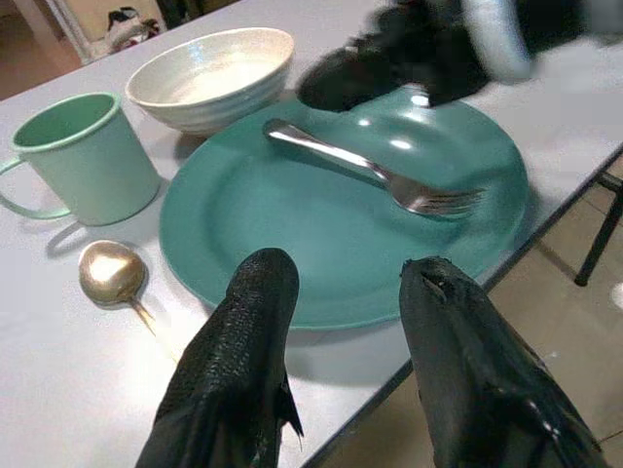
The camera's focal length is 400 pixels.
The segment joining the fork located at (375,171) and the point at (389,332) has a length of 0.119 m.
Looking through the camera, the white bowl located at (209,74) is about 0.406 m away.
The picture puts the fork located at (375,171) at a depth of 0.275 m.
